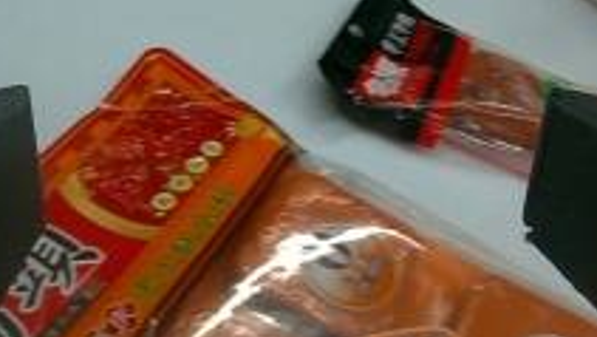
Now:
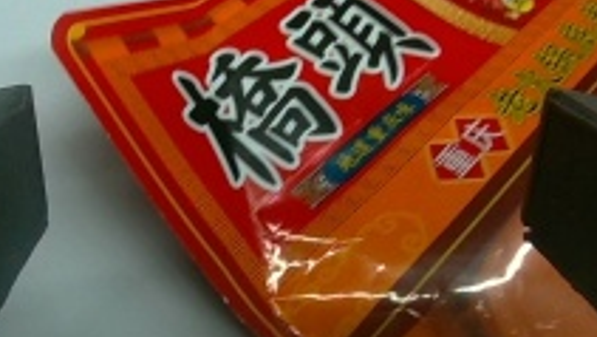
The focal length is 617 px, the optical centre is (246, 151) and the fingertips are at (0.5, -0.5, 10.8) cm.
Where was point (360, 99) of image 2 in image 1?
[42, 309]
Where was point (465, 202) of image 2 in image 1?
out of view
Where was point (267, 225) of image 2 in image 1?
out of view
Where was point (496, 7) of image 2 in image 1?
[148, 210]
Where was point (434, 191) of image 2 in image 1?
out of view
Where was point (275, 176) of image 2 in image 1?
out of view
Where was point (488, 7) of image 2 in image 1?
[142, 212]
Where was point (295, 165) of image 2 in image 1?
out of view
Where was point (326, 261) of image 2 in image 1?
out of view
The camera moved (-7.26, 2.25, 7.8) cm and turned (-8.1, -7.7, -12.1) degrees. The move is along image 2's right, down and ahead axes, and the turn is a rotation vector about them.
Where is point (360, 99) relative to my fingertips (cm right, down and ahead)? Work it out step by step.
Same point in image 1: (42, 309)
Lens distortion: small
Corrected for the turn = (42, 309) rotated by (8.1, 7.7, 12.1) degrees = (116, 180)
Shift in x = 116 - 360 = -244 px
Pixels from centre = 116 - 246 = -130 px
Depth = (focal length × move right - pixels from centre × move ahead) / shift = (617 × (-7.26) - (-130) × 7.8) / (-244) = (-4479.42 - (-1014)) / (-244) = -3465.42 / (-244) = 14.2 cm
Right of the camera = (x - centre x) × depth / focal length = (360 - 246) × 14.2 / 617 = 2.6 cm
Down from the camera = (y - centre y) × depth / focal length = (99 - 151) × 14.2 / 617 = -1.2 cm
Offset = (right, down, depth) - fingertips = (2.6, -1.2, 14.2) - (0.5, -0.5, 10.8) = (2.1, -0.7, 3.4) cm
Between the fingers? no
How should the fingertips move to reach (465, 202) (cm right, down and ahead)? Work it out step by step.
Same point in image 1: out of view, so can't triangulate
Depth ≈ 12.3 cm
Right of the camera = (x - centre x) × depth / focal length = (465 - 246) × 12.3 / 617 = 4.4 cm
Down from the camera = (y - centre y) × depth / focal length = (202 - 151) × 12.3 / 617 = 1.0 cm
Offset = (right, down, depth) - fingertips = (4.4, 1.0, 12.3) - (0.5, -0.5, 10.8) = (3.9, 1.5, 1.5) cm
Between the fingers? no
